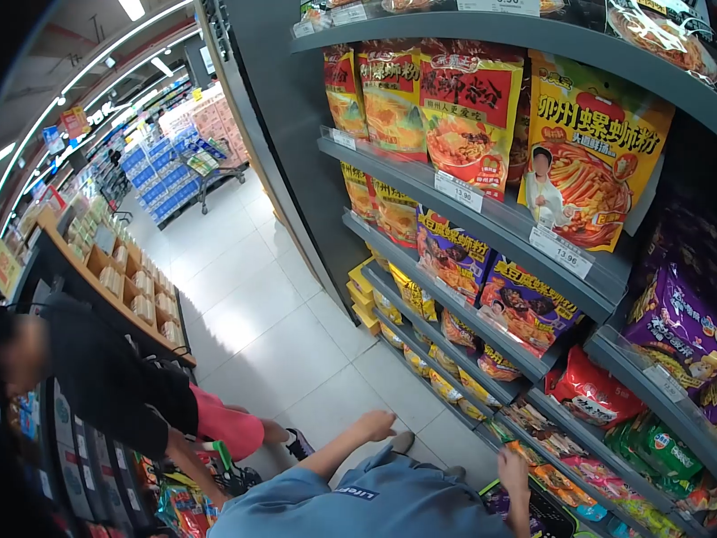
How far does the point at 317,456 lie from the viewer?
0.421 metres

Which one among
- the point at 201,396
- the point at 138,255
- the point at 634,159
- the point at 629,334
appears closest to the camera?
the point at 634,159

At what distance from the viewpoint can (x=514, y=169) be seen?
0.378 m

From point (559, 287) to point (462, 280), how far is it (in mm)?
283

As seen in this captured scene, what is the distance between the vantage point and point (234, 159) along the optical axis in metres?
3.822

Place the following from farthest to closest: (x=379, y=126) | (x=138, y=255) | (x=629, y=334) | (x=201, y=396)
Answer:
(x=138, y=255) > (x=201, y=396) > (x=379, y=126) > (x=629, y=334)

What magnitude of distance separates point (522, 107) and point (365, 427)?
653mm

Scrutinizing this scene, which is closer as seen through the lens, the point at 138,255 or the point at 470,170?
the point at 470,170

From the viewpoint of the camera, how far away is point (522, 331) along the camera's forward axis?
0.504m

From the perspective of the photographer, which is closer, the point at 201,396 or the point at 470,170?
the point at 470,170

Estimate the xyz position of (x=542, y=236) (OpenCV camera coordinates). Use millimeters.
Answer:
(247, -43, 309)

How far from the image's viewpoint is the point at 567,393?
0.453 m

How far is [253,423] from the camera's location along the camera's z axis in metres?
0.940

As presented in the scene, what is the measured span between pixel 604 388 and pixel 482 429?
0.943m

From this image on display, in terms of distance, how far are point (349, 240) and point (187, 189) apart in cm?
369.9

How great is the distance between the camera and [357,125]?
595mm

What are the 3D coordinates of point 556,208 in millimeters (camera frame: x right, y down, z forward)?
(279, -86, 309)

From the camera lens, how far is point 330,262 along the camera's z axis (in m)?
1.295

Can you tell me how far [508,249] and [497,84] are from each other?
0.248 meters

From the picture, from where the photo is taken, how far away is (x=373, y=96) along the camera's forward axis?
475 mm

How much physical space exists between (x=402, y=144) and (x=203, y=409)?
3.192ft

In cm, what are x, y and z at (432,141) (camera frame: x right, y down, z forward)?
(12.3, -21.9, 42.2)

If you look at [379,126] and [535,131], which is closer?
[535,131]
